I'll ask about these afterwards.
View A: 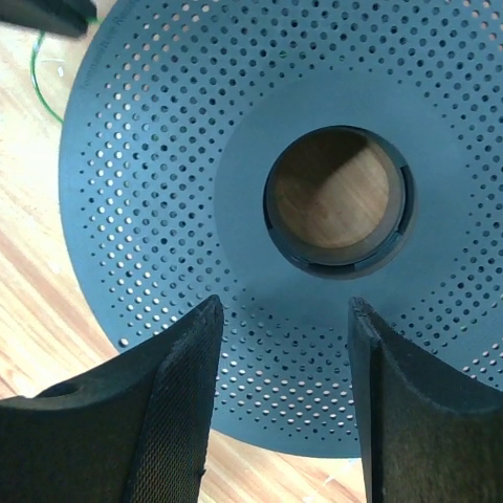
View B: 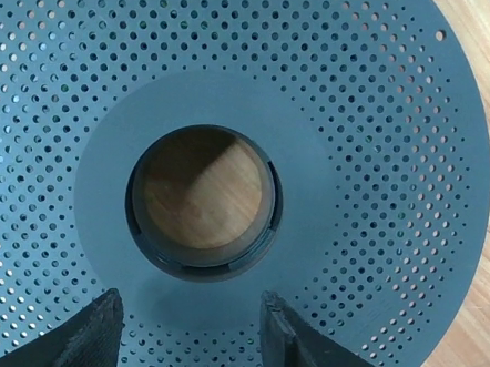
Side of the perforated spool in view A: right.
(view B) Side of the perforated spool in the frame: left.
